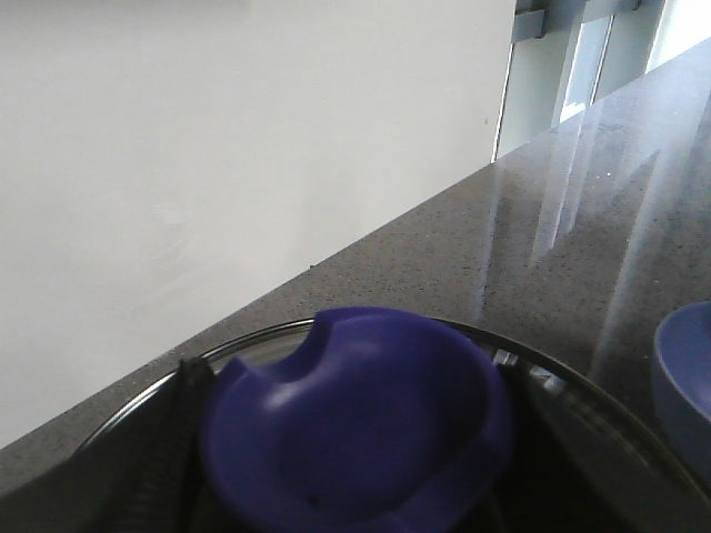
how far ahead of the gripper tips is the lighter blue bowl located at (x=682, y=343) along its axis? 0.210 meters.
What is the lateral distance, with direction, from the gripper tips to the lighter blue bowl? Right 0.212 meters.
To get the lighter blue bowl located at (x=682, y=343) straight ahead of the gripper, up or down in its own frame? Down.
